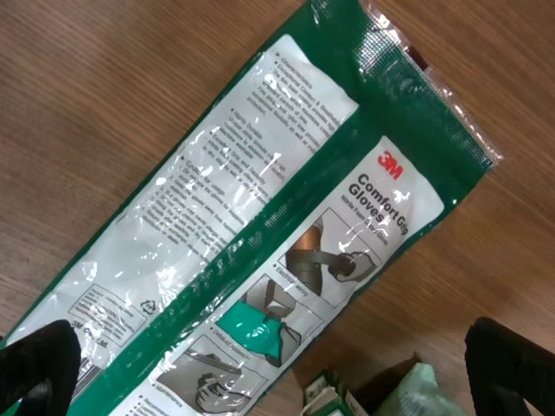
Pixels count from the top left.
How far in front of the end effector tip, along its axis, is the glove pack located at <251, 254> (cm)?

9.3

How big is the sideways gap from the hand to the glove pack located at <251, 254>, and which way (cm)?

1.2 left

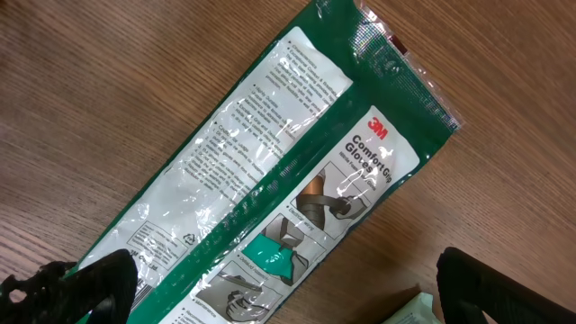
How far in front of the end effector tip, along its axis, is the glove packet (cm)?

9.8

How big is the sideways gap from the hand to the glove packet, and which way (cm)?

1.2 left

